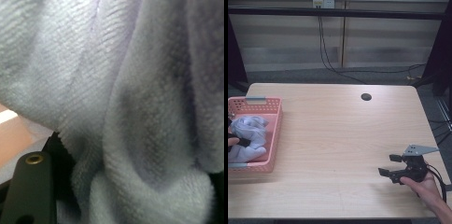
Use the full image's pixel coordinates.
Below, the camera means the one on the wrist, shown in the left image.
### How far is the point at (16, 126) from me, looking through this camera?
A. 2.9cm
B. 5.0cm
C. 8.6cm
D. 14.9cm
D

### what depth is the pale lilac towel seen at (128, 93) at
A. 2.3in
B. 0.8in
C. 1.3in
A

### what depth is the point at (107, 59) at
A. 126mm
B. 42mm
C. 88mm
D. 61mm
D

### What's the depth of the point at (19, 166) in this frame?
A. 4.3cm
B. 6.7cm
B

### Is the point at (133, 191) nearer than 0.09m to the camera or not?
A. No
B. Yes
B

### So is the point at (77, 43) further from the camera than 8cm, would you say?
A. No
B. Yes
A

